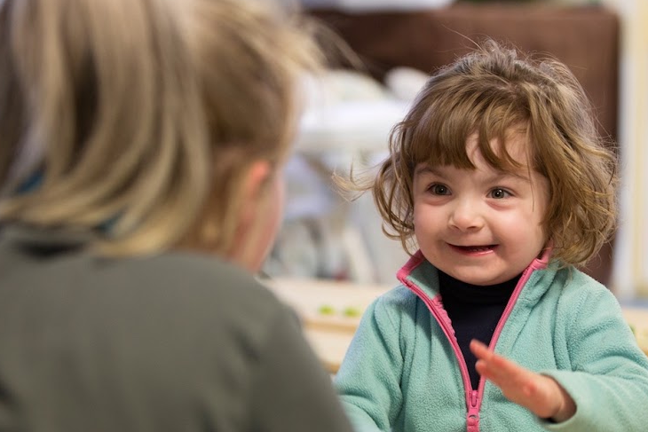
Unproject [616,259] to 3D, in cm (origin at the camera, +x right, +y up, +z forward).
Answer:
(101, -15, 401)

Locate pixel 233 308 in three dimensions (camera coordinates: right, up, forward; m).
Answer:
(-0.05, -0.05, 0.64)

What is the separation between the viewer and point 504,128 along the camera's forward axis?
1.14 m

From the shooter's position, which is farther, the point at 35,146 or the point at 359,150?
the point at 359,150

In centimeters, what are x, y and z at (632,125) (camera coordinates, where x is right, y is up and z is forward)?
(106, 31, 397)

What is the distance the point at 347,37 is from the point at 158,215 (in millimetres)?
3021

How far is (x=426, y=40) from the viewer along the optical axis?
11.5 ft

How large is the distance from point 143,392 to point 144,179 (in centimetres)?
12

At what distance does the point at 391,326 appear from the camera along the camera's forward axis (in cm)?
119

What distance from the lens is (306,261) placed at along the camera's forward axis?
342 centimetres

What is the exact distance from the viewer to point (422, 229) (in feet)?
3.82

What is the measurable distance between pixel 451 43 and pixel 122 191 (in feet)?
9.41

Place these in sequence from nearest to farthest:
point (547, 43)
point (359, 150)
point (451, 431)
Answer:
point (451, 431) → point (359, 150) → point (547, 43)

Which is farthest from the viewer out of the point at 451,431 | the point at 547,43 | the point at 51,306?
the point at 547,43

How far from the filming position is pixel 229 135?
2.35 feet

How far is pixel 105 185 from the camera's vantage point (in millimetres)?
668

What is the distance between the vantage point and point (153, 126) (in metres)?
0.67

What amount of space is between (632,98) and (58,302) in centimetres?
355

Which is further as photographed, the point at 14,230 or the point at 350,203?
the point at 350,203

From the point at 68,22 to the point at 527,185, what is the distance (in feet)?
1.97

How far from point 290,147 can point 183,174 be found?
10 cm

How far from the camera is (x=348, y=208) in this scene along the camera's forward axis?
3.45m

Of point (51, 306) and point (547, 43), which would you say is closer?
point (51, 306)
